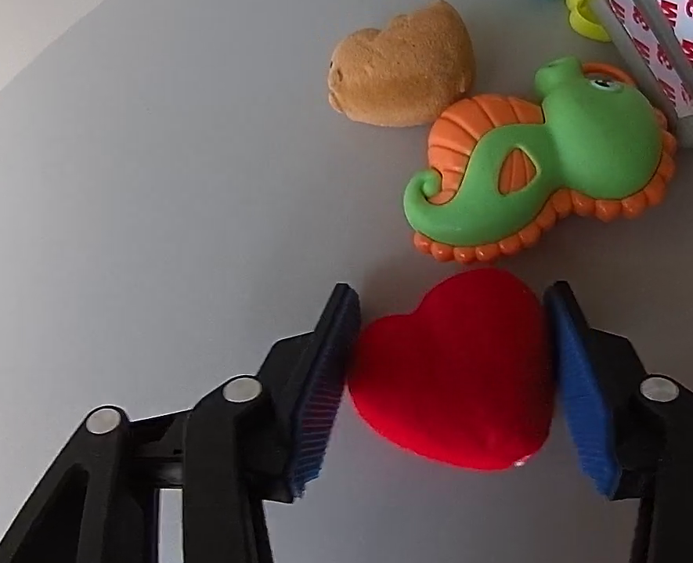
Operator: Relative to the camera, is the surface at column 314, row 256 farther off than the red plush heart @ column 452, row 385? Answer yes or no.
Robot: Yes
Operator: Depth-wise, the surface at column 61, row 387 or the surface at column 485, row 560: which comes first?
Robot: surface at column 485, row 560
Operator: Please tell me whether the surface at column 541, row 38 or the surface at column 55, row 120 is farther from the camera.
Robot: surface at column 55, row 120
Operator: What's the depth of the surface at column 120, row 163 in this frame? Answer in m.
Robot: 0.166
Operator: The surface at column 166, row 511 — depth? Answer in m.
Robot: 0.125
